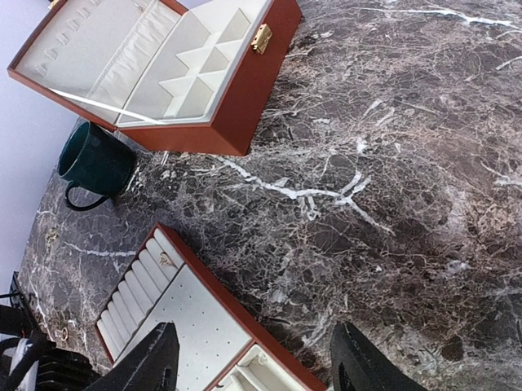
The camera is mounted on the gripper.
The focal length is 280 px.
Prompt: Relative to the dark green cup, does the gripper go away from or toward it when sliding slightly right in the camera's view?
A) toward
B) away from
Response: B

Prompt: Swinging the camera left or right would put the dark green cup closer to the centre of view. Which is it?
A) left
B) right
Response: A

